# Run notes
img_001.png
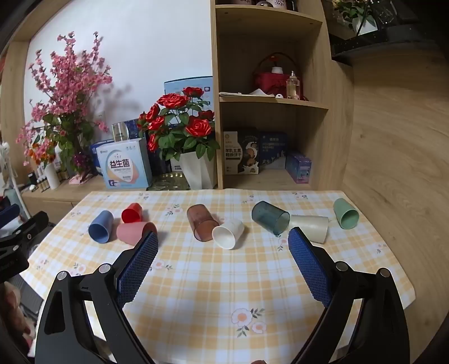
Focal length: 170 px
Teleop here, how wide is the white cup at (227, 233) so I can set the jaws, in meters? Roughly 0.061 m
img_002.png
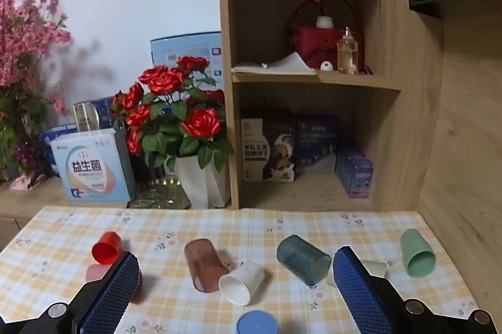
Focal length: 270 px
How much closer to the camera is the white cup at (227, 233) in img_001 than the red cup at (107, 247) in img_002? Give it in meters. 0.119 m
